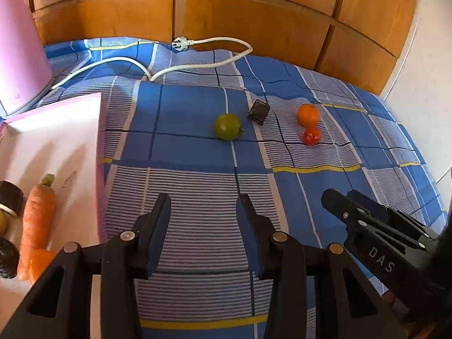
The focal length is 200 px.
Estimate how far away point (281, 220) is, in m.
0.174
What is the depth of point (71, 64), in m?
0.341
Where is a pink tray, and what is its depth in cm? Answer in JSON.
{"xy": [55, 132], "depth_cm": 20.7}
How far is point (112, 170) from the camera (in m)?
0.189
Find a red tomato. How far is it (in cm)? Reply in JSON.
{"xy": [312, 135], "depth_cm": 24.1}
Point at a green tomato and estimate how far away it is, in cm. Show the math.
Location: (227, 126)
Opposite edges: (213, 127), (242, 127)
Size in the image = 242 - 213 = 29 px
Real size ~ 3.4 cm
Distance = focal length * real size / size in the image = 200 * 3.4 / 29 = 23.4 cm
